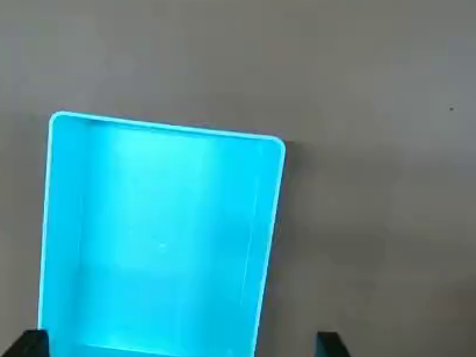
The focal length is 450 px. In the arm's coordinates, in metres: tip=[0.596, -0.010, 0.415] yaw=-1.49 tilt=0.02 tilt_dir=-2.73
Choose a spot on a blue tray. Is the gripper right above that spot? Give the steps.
Blue tray: at (160, 255)
Where the gripper would land: (205, 186)
Error right in the picture ~ -0.058 m
Error up in the picture ~ -0.089 m
Picture right, in the arm's axes = (cos(yaw), sin(yaw)) = (cos(-1.49), sin(-1.49)) = (0.081, -0.997)
Picture up, in the arm's axes = (-sin(yaw), cos(yaw)) = (0.997, 0.081)
Move = error right * picture right + error up * picture up = -0.058 * (0.081, -0.997) + (-0.089) * (0.997, 0.081) = (-0.093, 0.051) m
Target = tip + move = (0.596, -0.010) + (-0.093, 0.051) = (0.503, 0.041) m
Distance to move = sqrt((-0.093)**2 + 0.051**2) = 0.106 m
Lined up (within 0.02 m)? 0.106 >= 0.02, so no
